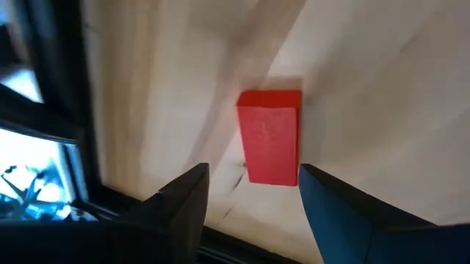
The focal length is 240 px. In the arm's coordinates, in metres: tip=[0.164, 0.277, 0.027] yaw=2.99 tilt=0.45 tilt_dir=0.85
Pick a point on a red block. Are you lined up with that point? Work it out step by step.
Red block: pixel (271, 137)
Where the gripper would land: (266, 142)
Error right in the image ≈ 0.002 m
Error up in the image ≈ 0.004 m
Image right, in the arm's axes = (cos(yaw), sin(yaw)) = (cos(2.99), sin(2.99)) = (-0.989, 0.151)
Image up, in the arm's axes = (-sin(yaw), cos(yaw)) = (-0.151, -0.989)
Move = error right × image right + error up × image up = 0.002 × (-0.989, 0.151) + 0.004 × (-0.151, -0.989) = (-0.003, -0.004) m
Goal = tip + move = (0.164, 0.277) + (-0.003, -0.004) = (0.161, 0.273) m
Distance to move = √((-0.003)² + (-0.004)²) = 0.005 m
Lined up (within 0.02 m)? 0.005 < 0.02, so yes
